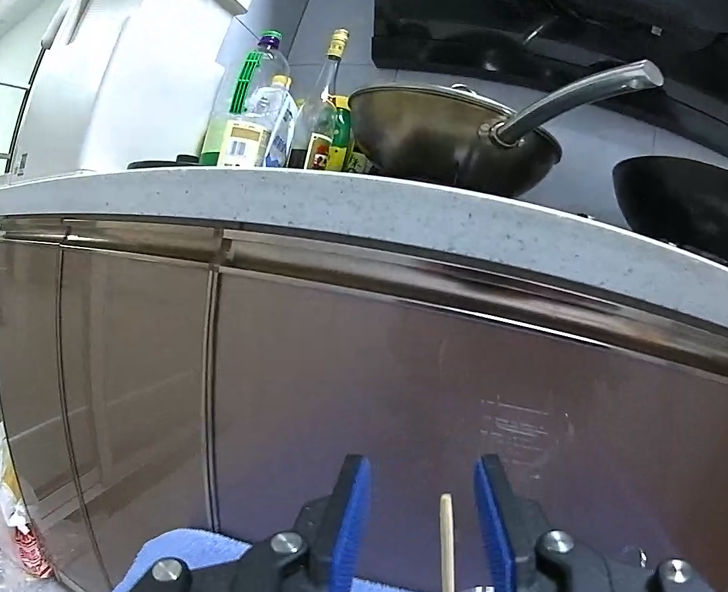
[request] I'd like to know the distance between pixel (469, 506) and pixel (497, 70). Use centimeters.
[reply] Around 79.3 cm.
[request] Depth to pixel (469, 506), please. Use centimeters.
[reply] Around 27.7 cm.
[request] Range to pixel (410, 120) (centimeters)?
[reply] Around 48.2 cm.
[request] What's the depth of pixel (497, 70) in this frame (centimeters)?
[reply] Around 71.3 cm.
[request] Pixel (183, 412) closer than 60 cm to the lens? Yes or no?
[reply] Yes.
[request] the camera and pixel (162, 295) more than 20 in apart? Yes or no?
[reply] No.
